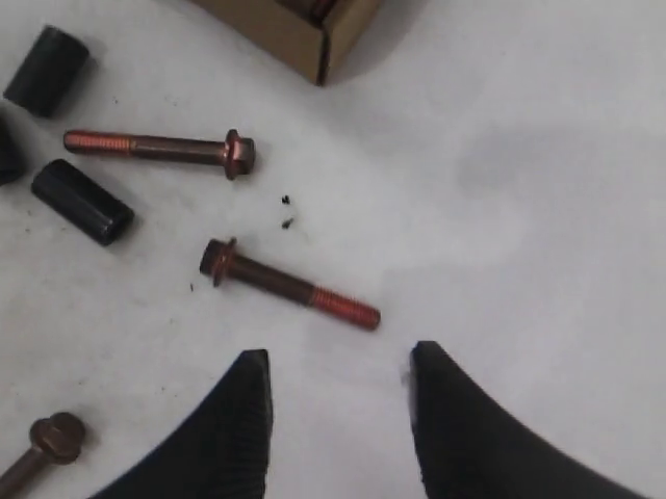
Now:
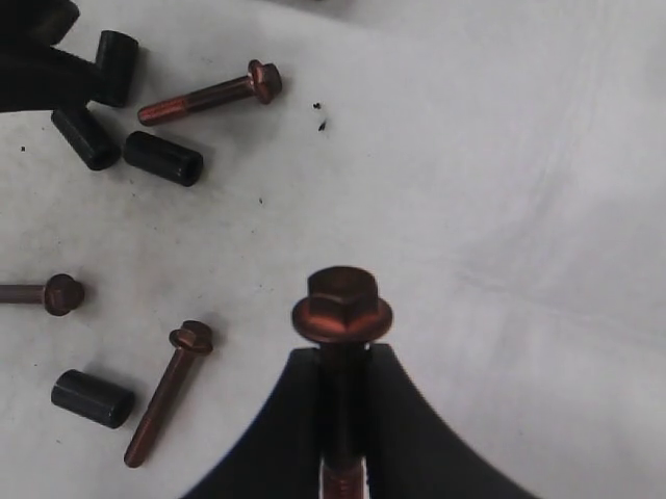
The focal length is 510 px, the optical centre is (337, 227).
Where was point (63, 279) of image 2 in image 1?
out of view
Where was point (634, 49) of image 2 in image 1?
[627, 160]
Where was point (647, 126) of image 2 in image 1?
[630, 239]
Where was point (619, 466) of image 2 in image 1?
out of view
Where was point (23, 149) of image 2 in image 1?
out of view
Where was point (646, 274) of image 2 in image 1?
[611, 390]
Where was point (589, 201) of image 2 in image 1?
[567, 305]
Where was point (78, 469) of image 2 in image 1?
out of view
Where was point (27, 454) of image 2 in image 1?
out of view
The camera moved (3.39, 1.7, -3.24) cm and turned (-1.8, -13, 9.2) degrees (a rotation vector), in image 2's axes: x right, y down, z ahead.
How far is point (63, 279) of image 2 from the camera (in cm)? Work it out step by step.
Same point in image 1: out of view, so can't triangulate
Depth ~ 24.6 cm
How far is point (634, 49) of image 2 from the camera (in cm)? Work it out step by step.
Same point in image 1: (627, 160)
Lens distortion: small
Corrected for the turn = (627, 160) rotated by (1.8, 13, -9.2) degrees = (789, 66)
Disparity in x = 789 - 634 = 155 px
Pixels from centre = 789 - 337 = 452 px
Depth = (focal length * move right - pixels from centre * move ahead) / disparity = (510 * 3.39 - 452 * (-3.24)) / 155 = (1728.9 - (-1464.48)) / 155 = 3193.38 / 155 = 20.6 cm
